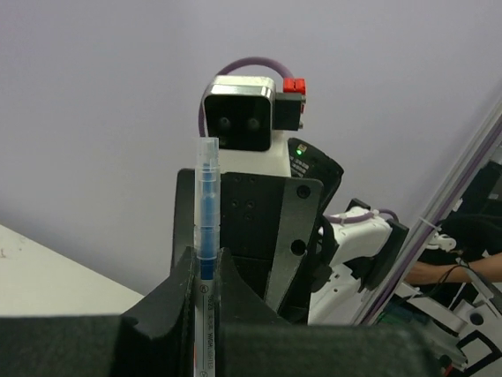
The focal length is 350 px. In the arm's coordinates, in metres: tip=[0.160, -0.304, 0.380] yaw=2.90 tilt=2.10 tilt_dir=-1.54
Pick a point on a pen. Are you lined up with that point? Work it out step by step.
Pen: at (206, 265)
Spot straight below the gripper: below the picture
Error right in the picture ~ -0.004 m
Error up in the picture ~ -0.016 m, after correcting for the viewing angle (in raw pixels, the point is above the landing spot)
Picture right, in the arm's axes = (cos(yaw), sin(yaw)) = (cos(2.90), sin(2.90)) = (-0.971, 0.239)
Picture up, in the arm's axes = (-sin(yaw), cos(yaw)) = (-0.239, -0.971)
Move = error right * picture right + error up * picture up = -0.004 * (-0.971, 0.239) + (-0.016) * (-0.239, -0.971) = (0.008, 0.015) m
Goal = tip + move = (0.160, -0.304) + (0.008, 0.015) = (0.168, -0.289) m
Length of the move = sqrt(0.008**2 + 0.015**2) = 0.017 m
Lined up (within 0.02 m)? 0.017 < 0.02, so yes
